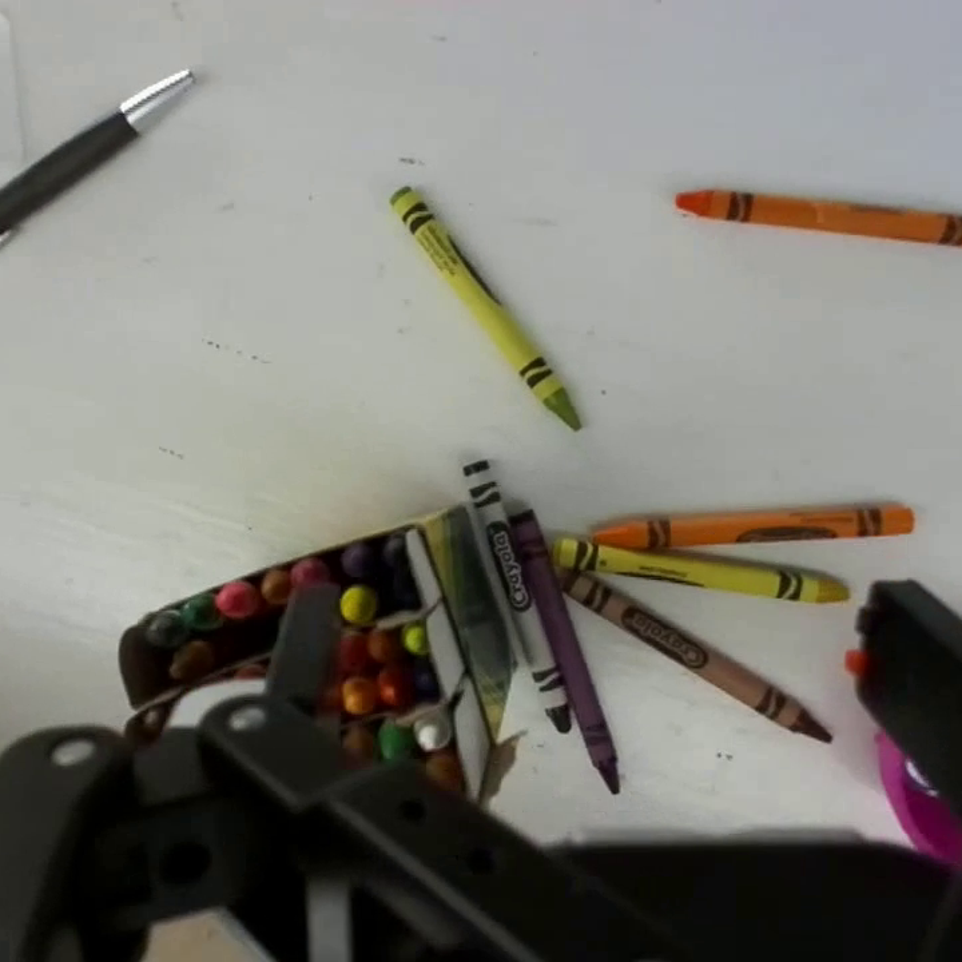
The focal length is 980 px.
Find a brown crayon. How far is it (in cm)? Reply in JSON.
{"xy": [650, 629], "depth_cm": 29.6}
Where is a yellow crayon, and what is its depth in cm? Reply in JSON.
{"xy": [412, 211], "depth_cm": 30.2}
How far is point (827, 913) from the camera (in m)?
0.086
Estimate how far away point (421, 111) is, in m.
0.307
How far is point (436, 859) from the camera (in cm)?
8.4
